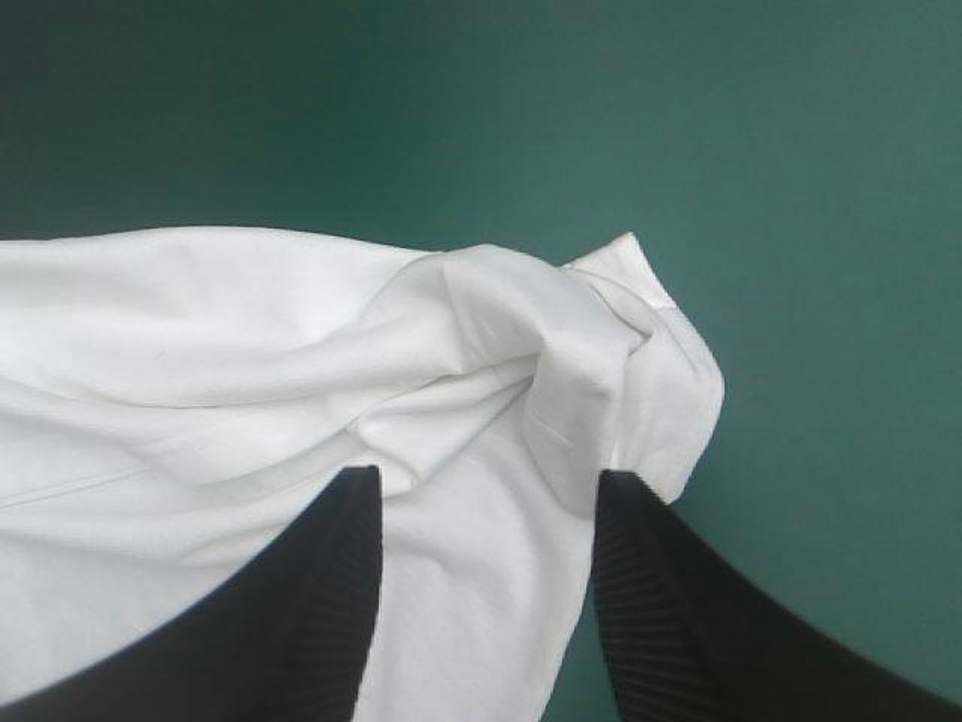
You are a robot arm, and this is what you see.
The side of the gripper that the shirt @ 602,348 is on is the right.
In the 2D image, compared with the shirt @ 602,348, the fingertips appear lower.
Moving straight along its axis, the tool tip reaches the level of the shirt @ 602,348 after 98mm.
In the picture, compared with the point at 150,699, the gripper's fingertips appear higher.
